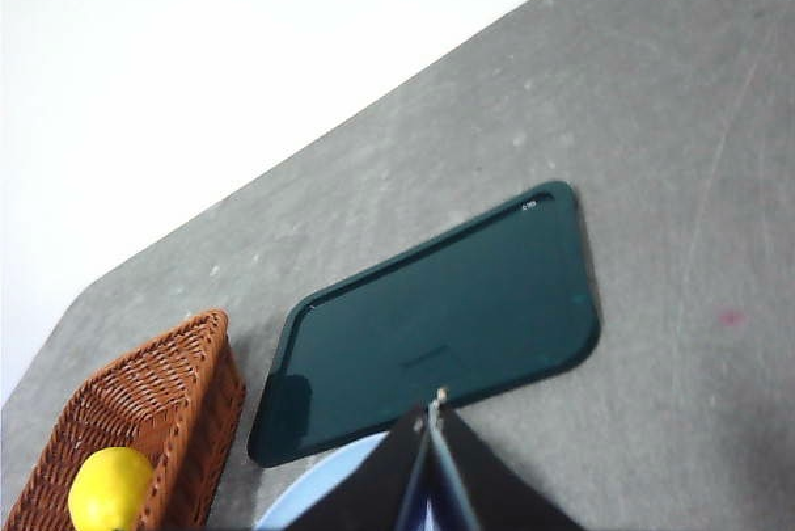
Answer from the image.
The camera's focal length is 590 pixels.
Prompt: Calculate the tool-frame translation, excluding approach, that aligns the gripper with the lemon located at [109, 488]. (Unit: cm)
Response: left: 21.3 centimetres / down: 18.5 centimetres

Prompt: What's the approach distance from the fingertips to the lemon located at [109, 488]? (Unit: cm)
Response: roughly 22.0 centimetres

